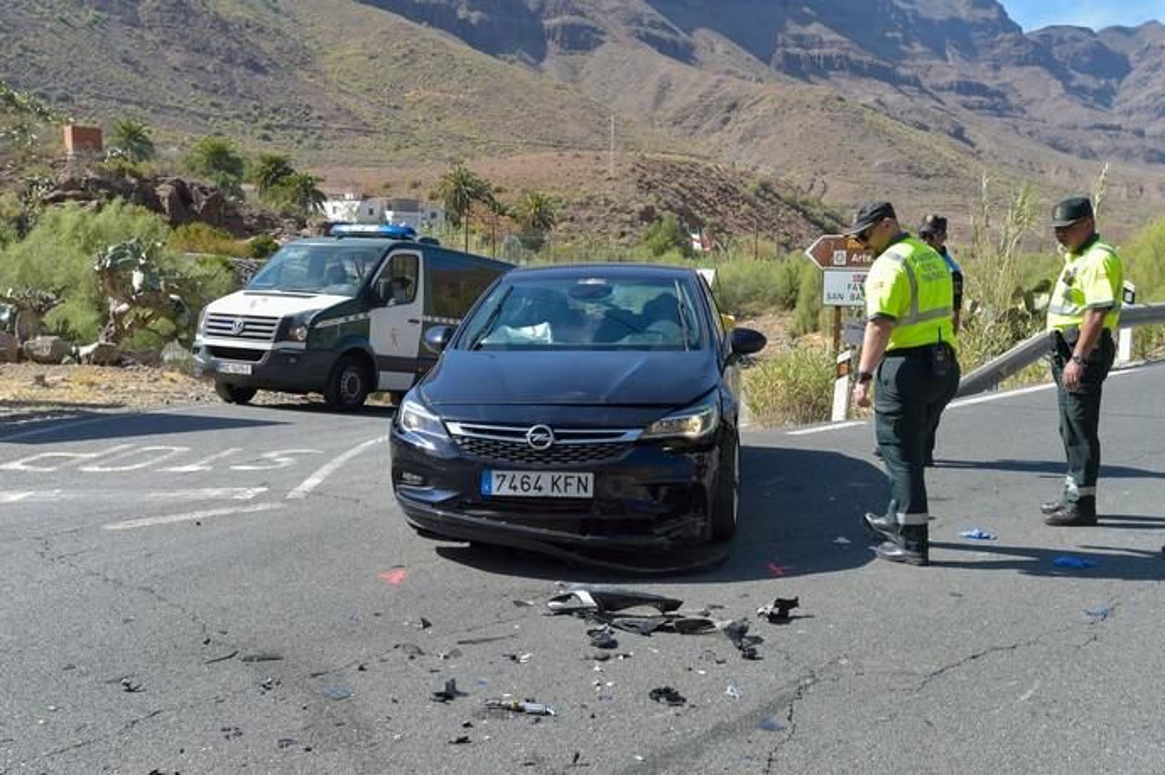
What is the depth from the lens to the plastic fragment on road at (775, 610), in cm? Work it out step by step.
Edge pixels: (757, 609), (797, 608)
Physical size across the line of sight ~ 17.5 cm
Apparent size = sqrt((797 - 757)**2 + (609 - 608)**2) = 40 px
Focal length ~ 1280 px
Distance = focal length * physical size / apparent size = 1280 * 17.5 / 40 = 560.0 cm
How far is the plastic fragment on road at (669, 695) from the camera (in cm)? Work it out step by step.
Edge pixels: (649, 691), (686, 700)
Physical size across the line of sight ~ 14.0 cm
Apparent size = sqrt((686 - 649)**2 + (700 - 691)**2) = 38 px
Distance = focal length * physical size / apparent size = 1280 * 14.0 / 38 = 471.6 cm
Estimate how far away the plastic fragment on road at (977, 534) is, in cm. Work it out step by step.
Edge pixels: (959, 535), (994, 535)
Physical size across the line of sight ~ 20.0 cm
Apparent size = 994 - 959 = 35 px
Distance = focal length * physical size / apparent size = 1280 * 20.0 / 35 = 731.4 cm
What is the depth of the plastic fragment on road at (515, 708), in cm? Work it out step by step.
Edge pixels: (486, 702), (554, 712)
Physical size across the line of sight ~ 24.1 cm
Apparent size = sqrt((554 - 486)**2 + (712 - 702)**2) = 69 px
Distance = focal length * physical size / apparent size = 1280 * 24.1 / 69 = 447.1 cm
